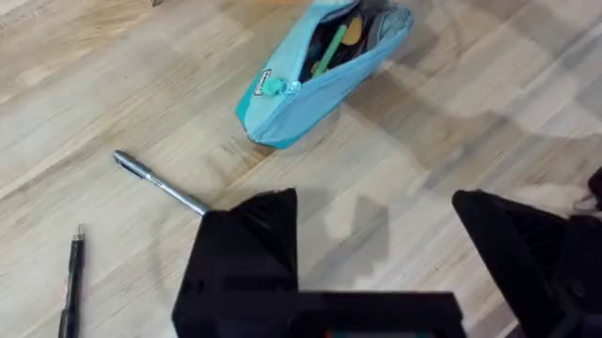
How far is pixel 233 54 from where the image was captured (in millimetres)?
429

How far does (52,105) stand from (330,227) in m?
0.354

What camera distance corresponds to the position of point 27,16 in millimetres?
403

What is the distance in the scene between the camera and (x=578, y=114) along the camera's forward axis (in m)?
0.485

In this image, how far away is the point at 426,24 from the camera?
47.1cm

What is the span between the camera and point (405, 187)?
436 millimetres

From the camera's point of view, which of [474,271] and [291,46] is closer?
[291,46]

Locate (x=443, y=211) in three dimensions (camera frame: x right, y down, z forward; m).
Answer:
(0.186, 0.050, 0.438)

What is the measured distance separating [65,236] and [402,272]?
390 mm

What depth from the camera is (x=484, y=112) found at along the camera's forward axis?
0.465m

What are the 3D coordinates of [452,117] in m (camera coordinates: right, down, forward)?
(0.206, -0.073, 0.458)

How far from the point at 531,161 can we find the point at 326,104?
0.985 feet

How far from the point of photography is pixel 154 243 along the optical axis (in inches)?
15.26

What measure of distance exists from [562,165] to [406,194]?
9.12 inches

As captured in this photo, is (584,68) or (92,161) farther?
(584,68)

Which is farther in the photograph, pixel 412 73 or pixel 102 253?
pixel 412 73

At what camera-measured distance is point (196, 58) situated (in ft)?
1.386
